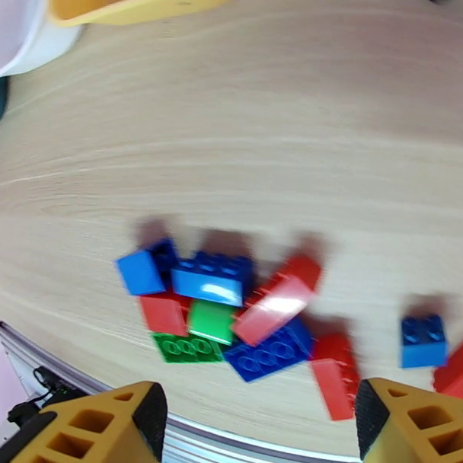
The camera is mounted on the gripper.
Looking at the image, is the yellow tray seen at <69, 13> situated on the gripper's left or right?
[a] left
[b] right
a
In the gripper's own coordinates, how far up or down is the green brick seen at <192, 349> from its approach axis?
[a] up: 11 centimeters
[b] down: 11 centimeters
b
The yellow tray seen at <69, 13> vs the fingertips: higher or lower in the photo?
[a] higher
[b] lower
a
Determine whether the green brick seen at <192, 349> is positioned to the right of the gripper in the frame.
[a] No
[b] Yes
a
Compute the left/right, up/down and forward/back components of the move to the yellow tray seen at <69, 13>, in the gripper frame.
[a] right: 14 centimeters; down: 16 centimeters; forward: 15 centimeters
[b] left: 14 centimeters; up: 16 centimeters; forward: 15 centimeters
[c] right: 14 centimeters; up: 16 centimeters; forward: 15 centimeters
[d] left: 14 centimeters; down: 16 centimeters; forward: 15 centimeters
b
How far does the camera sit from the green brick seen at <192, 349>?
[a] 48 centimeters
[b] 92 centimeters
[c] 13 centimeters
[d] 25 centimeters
d
